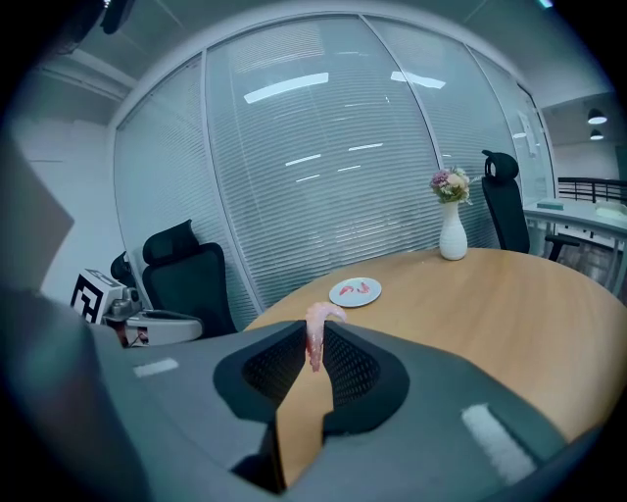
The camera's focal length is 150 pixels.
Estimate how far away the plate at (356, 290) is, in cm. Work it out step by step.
Real size ≈ 14.8 cm
Opposite edges: (329, 292), (380, 292)
Size in pixels = 380 - 329 = 51 px
Distance = focal length * real size / size in pixels = 150 * 14.8 / 51 = 43.5 cm
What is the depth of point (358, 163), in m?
0.576
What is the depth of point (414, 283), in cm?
38.1
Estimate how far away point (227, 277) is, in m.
0.701
